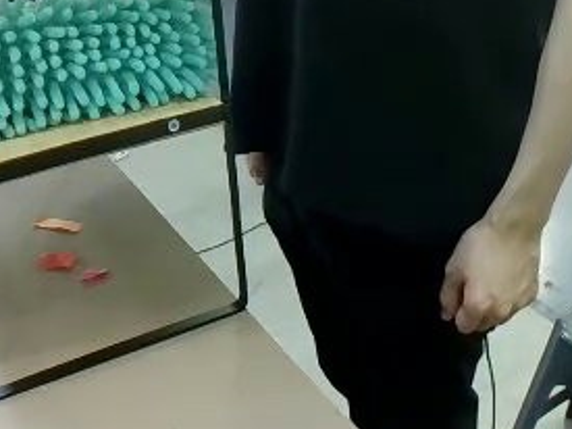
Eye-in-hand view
The estimated distance from the person seen at [450, 34] to the shelf seen at [59, 140] is 29.8 cm.
The surface at [510, 361] is more remote from the camera than the shelf seen at [59, 140] by 120.0 cm.
The range from the camera to the person seen at [450, 34] is 54.6 cm.
